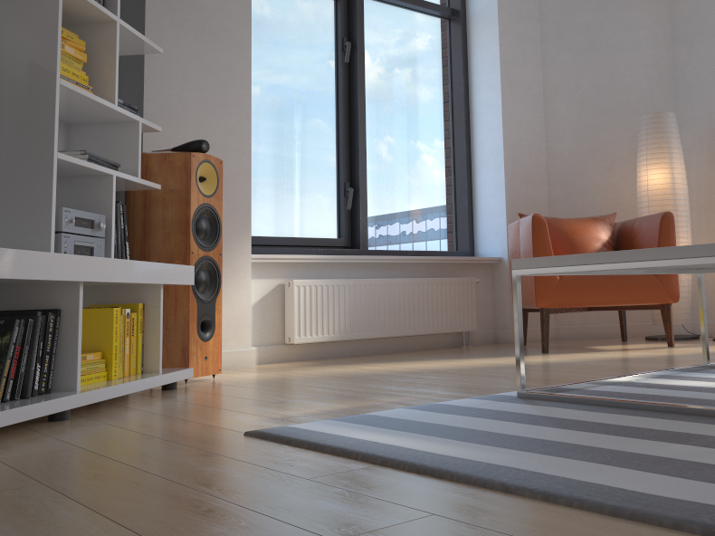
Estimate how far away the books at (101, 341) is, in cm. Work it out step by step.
Edges: (105, 308), (107, 380)
True size ~ 26.3 cm
Size in the image = sqrt((107 - 105)**2 + (380 - 308)**2) = 72 px
Focal length ~ 800 px
Depth = focal length * true size / size in the image = 800 * 26.3 / 72 = 292.2 cm
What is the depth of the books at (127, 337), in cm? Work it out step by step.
Edges: (125, 304), (125, 376)
True size ~ 28.0 cm
Size in the image = 376 - 304 = 72 px
Depth = focal length * true size / size in the image = 800 * 28.0 / 72 = 311.1 cm
